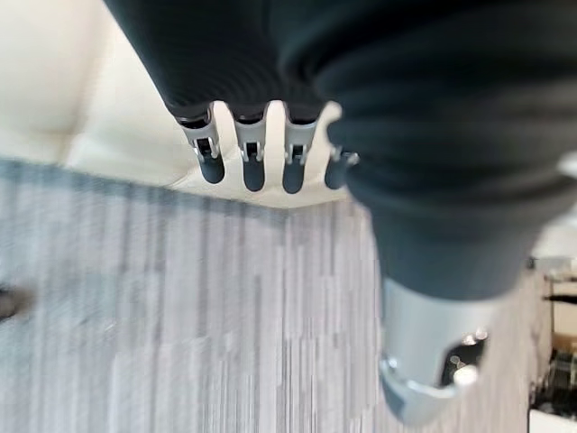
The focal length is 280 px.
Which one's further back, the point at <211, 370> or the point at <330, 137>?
point at <211, 370>
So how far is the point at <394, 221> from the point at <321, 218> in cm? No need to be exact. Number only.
120
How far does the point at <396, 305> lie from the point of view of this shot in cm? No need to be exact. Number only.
6
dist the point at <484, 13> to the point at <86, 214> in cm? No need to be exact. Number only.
69
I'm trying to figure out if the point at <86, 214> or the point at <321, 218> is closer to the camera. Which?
point at <86, 214>
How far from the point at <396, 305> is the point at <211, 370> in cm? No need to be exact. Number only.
84
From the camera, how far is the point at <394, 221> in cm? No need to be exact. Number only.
6
